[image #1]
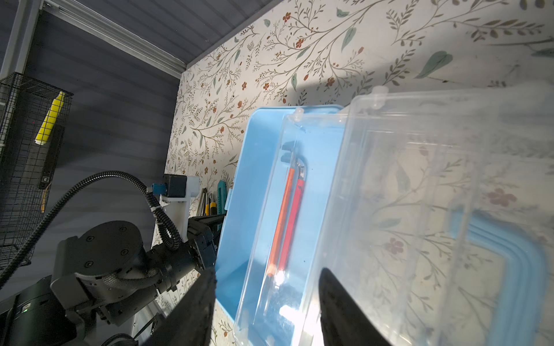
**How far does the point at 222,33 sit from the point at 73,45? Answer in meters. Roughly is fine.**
Close to 0.42 m.

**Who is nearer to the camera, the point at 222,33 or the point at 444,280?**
I'd say the point at 444,280.

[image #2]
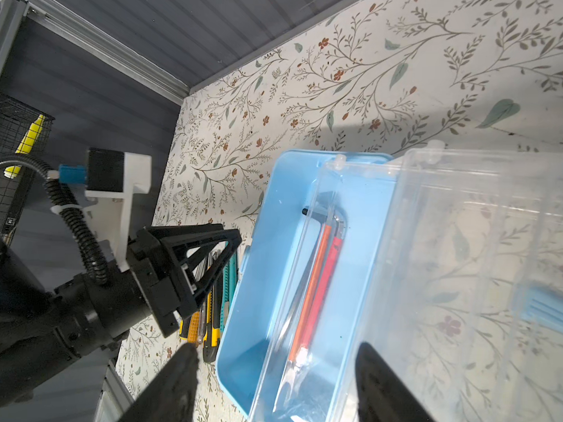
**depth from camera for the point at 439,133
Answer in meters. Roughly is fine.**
The point at 439,133 sits about 0.27 m away.

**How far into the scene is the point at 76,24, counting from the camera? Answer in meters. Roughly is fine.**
It's roughly 0.60 m from the lens.

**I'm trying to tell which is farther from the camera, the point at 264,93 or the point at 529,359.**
That would be the point at 264,93.

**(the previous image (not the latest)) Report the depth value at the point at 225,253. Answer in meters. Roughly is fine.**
Maybe 0.30 m.

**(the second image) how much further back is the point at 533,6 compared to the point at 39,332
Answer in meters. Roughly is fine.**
About 0.06 m further away.

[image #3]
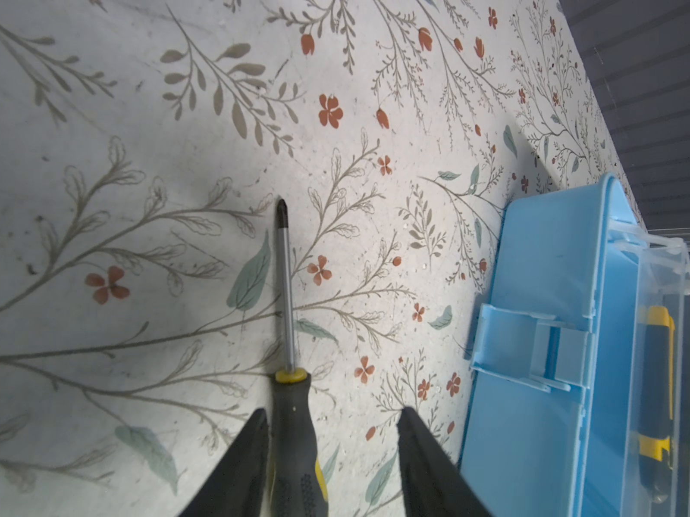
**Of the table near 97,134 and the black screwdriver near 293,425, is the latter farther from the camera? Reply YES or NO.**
YES.

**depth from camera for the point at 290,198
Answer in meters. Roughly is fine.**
It's roughly 0.14 m from the lens.

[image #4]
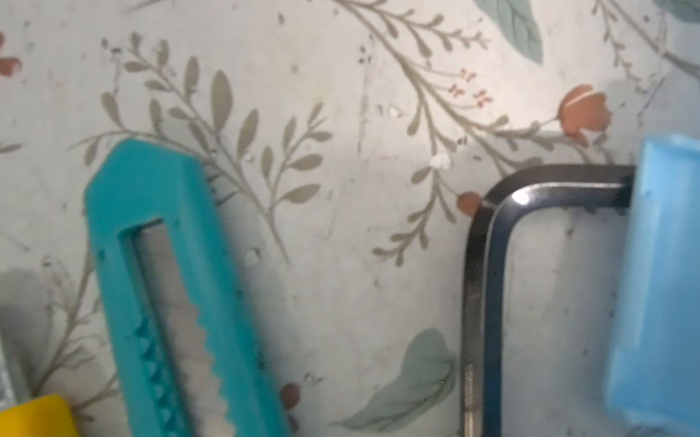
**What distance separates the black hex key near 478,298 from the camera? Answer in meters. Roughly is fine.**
Somewhere near 0.10 m.

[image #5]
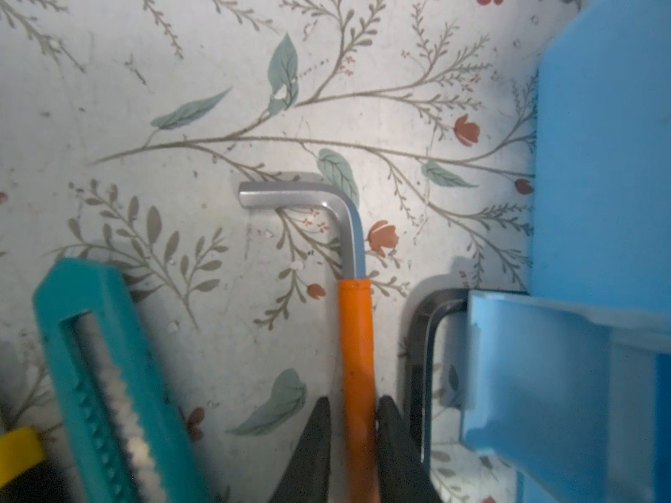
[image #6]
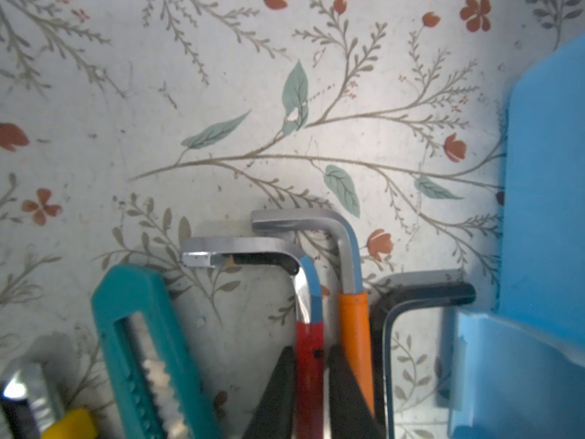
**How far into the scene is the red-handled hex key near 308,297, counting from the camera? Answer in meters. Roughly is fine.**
I'd estimate 0.09 m.

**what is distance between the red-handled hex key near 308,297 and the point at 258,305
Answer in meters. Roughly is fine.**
About 0.02 m, straight-line.

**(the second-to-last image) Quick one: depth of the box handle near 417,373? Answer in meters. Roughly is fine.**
Somewhere near 0.10 m.

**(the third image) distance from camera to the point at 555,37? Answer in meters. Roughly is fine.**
0.35 m, roughly.

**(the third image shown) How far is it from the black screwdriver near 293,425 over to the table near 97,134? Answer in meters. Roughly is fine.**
That's roughly 0.13 m.

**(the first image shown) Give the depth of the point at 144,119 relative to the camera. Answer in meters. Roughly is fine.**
The depth is 0.68 m.

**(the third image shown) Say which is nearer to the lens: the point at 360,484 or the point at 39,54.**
That's the point at 39,54.

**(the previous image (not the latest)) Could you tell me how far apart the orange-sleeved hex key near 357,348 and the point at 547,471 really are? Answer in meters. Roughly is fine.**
approx 0.06 m

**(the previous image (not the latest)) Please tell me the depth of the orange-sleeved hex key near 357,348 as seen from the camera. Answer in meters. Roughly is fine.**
It's roughly 0.09 m from the lens.

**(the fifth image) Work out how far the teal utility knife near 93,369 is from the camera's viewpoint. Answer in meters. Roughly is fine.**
Roughly 0.09 m from the viewpoint.

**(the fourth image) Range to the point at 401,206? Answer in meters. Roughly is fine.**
Approximately 0.11 m.

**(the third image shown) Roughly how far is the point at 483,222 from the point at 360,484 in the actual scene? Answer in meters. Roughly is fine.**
Straight line: 0.20 m.

